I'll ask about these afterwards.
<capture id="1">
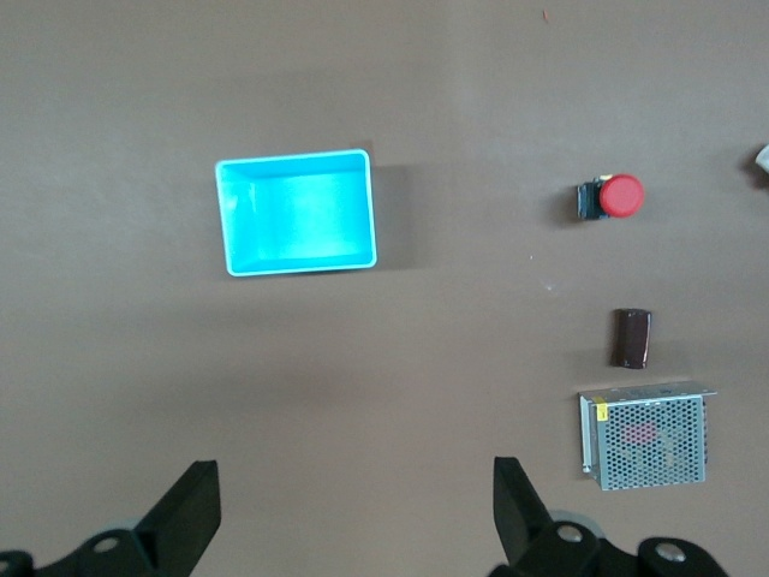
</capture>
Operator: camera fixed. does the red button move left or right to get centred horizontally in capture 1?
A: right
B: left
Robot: B
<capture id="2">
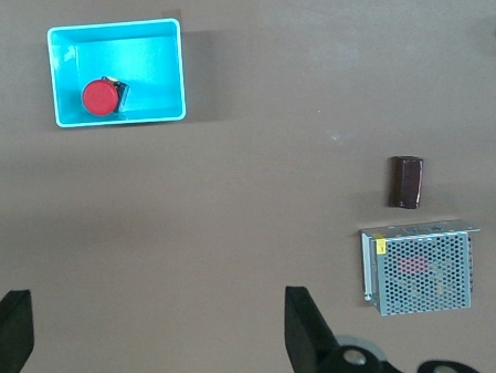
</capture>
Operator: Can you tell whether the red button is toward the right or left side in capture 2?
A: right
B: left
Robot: B
